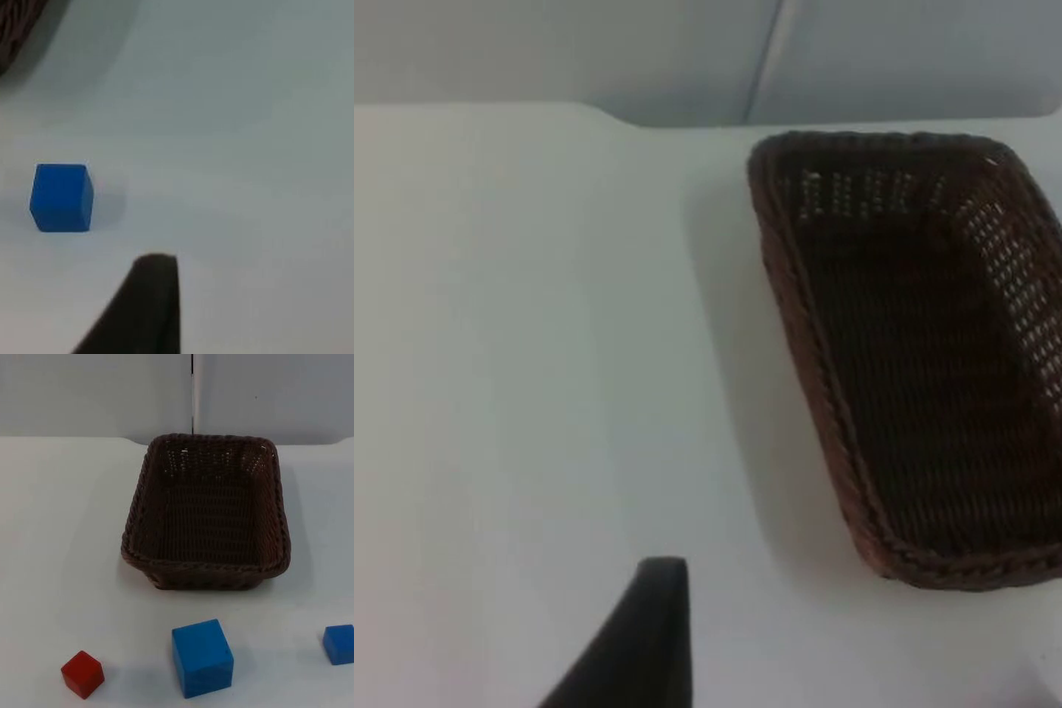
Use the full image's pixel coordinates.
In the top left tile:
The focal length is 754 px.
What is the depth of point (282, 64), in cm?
53.0
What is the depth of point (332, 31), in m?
0.548
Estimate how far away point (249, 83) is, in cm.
52.0
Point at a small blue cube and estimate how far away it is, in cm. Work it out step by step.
Location: (61, 198)
Edges: (62, 164), (62, 231)
Span in the image = 231 - 164 = 67 px
Physical span ~ 4.0 cm
Distance from the camera = focal length * physical span / span in the image = 754 * 4.0 / 67 = 45.0 cm
